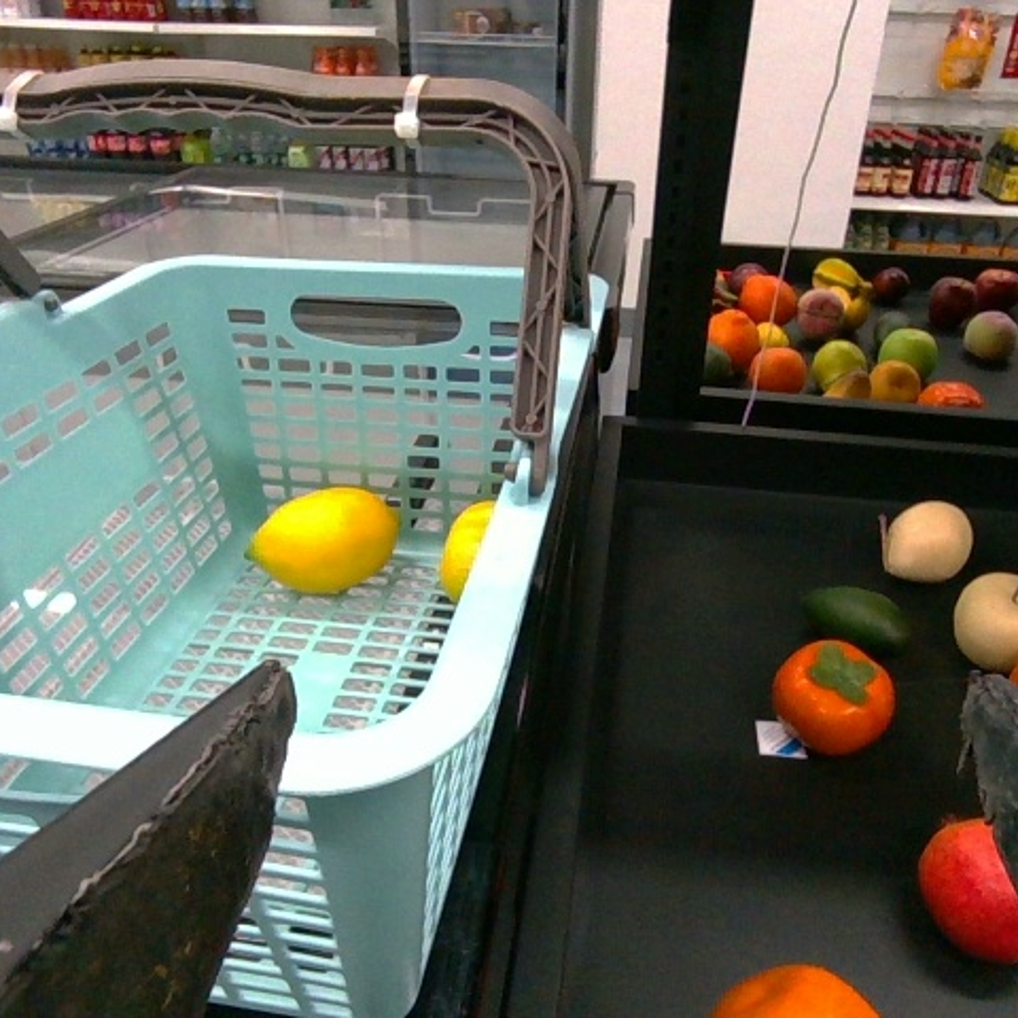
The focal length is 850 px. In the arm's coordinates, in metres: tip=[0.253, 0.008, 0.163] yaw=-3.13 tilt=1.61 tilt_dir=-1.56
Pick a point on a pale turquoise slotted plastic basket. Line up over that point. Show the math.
Pale turquoise slotted plastic basket: pixel (128, 425)
Where the gripper would land: below the image
Gap right in the image ≈ -0.240 m
Gap up in the image ≈ 0.358 m
Image right, in the arm's axes = (cos(yaw), sin(yaw)) = (cos(-3.13), sin(-3.13)) = (-1.000, -0.012)
Image up, in the arm's axes = (-sin(yaw), cos(yaw)) = (0.012, -1.000)
Move = gap right * image right + gap up * image up = -0.240 * (-1.000, -0.012) + 0.358 * (0.012, -1.000) = (0.244, -0.355) m
Goal = tip + move = (0.253, 0.008) + (0.244, -0.355) = (0.497, -0.347) m
Distance to move = sqrt(0.244^2 + (-0.355)^2) = 0.431 m
Lined up to begin with (within 0.02 m)? 0.431 >= 0.02, so no
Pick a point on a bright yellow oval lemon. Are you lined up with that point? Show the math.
Bright yellow oval lemon: pixel (325, 539)
Where the gripper would land: below the image
Gap right in the image ≈ -0.135 m
Gap up in the image ≈ 0.354 m
Image right, in the arm's axes = (cos(yaw), sin(yaw)) = (cos(-3.13), sin(-3.13)) = (-1.000, -0.012)
Image up, in the arm's axes = (-sin(yaw), cos(yaw)) = (0.012, -1.000)
Move = gap right * image right + gap up * image up = -0.135 * (-1.000, -0.012) + 0.354 * (0.012, -1.000) = (0.139, -0.352) m
Goal = tip + move = (0.253, 0.008) + (0.139, -0.352) = (0.392, -0.344) m
Distance to move = sqrt(0.139^2 + (-0.352)^2) = 0.378 m
Lined up (within 0.02 m)? 0.378 >= 0.02, so no
